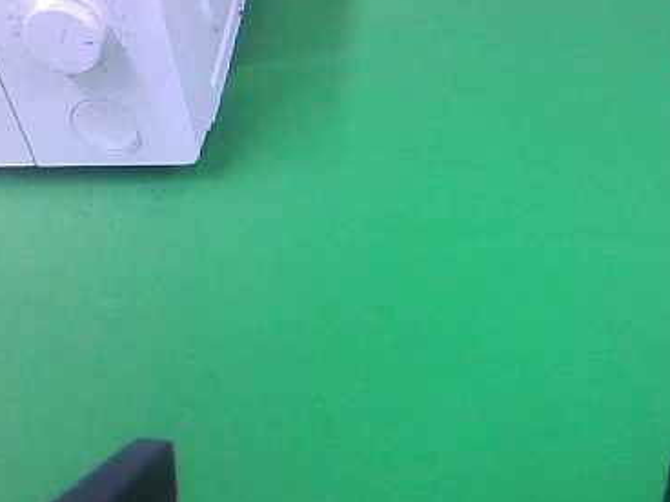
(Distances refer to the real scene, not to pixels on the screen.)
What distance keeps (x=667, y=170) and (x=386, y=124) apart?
0.173m

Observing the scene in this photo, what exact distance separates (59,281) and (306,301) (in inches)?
5.20

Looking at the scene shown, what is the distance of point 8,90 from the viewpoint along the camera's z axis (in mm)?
501

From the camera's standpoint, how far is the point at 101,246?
51.5cm

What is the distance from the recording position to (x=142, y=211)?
532 mm

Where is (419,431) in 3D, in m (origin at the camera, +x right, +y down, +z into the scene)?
(0.039, 0.084, 0.418)

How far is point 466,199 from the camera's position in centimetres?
52.1

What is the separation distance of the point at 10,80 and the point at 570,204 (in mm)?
307

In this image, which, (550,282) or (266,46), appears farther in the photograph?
(266,46)

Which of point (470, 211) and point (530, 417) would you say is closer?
point (530, 417)

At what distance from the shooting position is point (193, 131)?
1.702ft

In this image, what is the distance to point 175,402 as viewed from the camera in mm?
440

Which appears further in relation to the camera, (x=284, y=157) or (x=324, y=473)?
(x=284, y=157)

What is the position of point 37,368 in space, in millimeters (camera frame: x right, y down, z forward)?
(-143, 57, 461)

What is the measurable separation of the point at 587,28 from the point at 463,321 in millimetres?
281

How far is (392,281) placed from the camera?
0.482 m

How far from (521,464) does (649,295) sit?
0.124 meters

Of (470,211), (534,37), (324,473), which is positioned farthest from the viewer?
(534,37)

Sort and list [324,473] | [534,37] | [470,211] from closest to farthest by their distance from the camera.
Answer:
[324,473] → [470,211] → [534,37]

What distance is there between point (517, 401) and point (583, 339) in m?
0.052

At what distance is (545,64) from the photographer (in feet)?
1.982

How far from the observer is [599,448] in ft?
1.328

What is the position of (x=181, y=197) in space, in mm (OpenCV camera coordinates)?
(-88, -31, 538)
